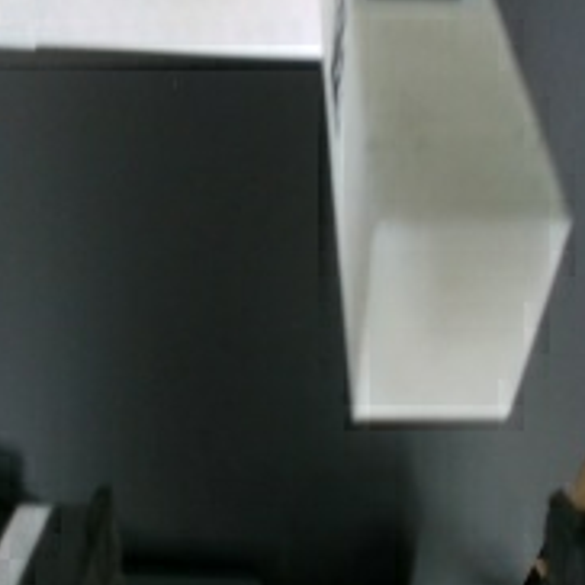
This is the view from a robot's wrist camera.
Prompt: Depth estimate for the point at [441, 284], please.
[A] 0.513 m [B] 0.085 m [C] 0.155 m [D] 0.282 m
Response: [B] 0.085 m

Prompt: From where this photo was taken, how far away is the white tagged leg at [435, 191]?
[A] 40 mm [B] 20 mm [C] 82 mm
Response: [C] 82 mm

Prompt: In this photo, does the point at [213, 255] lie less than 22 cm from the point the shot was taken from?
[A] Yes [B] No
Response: [B] No

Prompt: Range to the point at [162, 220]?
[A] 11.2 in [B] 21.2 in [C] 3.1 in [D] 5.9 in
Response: [A] 11.2 in

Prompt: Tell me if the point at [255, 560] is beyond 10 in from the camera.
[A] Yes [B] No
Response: [A] Yes

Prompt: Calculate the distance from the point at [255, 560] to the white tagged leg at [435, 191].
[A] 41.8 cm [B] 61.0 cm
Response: [A] 41.8 cm

